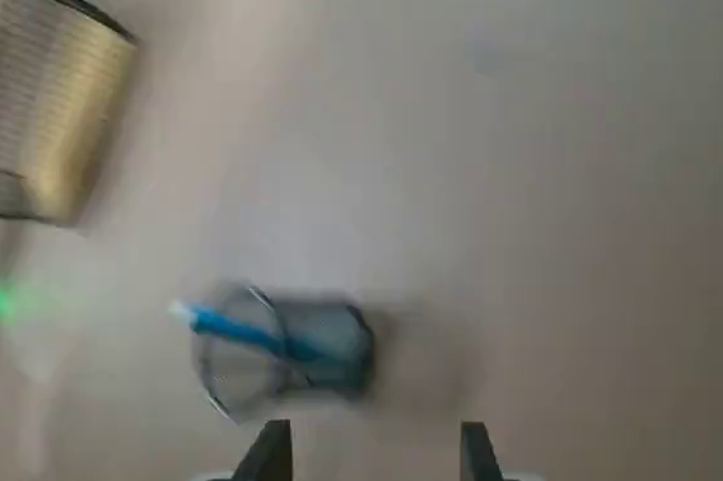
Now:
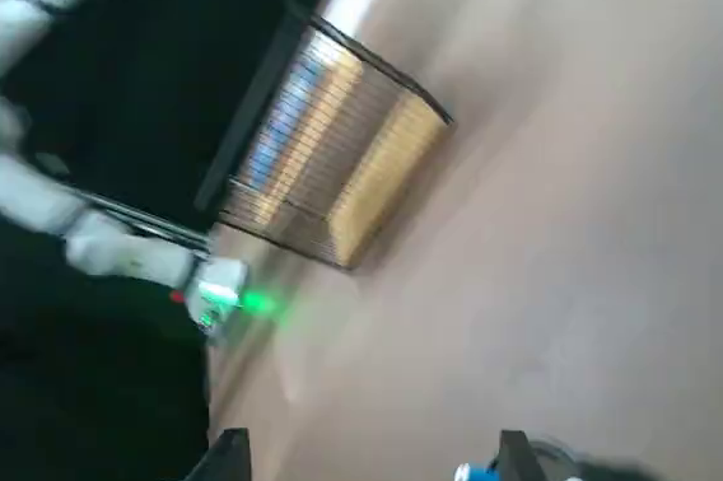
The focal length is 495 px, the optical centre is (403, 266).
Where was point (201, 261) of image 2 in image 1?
out of view
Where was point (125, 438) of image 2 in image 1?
out of view
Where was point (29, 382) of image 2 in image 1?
out of view
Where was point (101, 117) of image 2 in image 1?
out of view
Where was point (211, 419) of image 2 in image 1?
out of view
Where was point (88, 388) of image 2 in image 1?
out of view
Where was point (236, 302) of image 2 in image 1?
out of view
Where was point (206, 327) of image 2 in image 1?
out of view
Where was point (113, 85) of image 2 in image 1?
out of view
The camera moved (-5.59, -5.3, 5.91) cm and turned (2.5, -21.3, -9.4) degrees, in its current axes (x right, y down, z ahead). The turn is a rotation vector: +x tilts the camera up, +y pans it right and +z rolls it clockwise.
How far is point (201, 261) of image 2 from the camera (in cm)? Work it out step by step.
In image 1: out of view, so can't triangulate
Depth by eye ≈ 123.2 cm
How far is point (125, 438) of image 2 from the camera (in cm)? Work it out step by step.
In image 1: out of view, so can't triangulate
Depth by eye ≈ 94.6 cm
